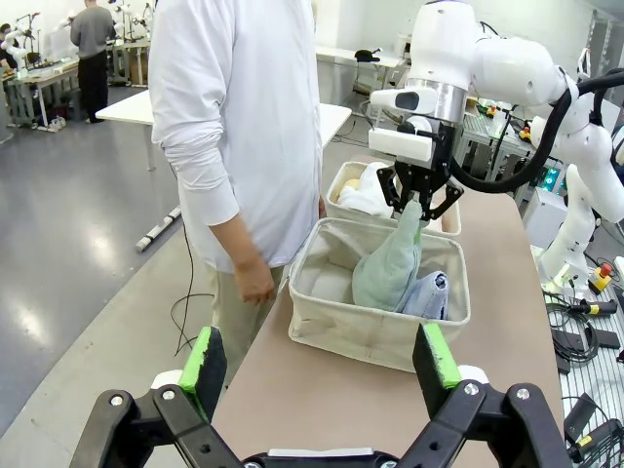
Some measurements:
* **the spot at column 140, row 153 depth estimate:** 114.7 inches
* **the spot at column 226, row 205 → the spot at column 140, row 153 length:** 108.2 inches
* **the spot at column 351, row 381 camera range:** 21.1 inches
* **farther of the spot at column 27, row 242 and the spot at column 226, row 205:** The spot at column 27, row 242
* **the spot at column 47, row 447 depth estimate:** 37.6 inches
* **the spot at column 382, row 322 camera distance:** 19.6 inches
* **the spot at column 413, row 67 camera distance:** 16.4 inches
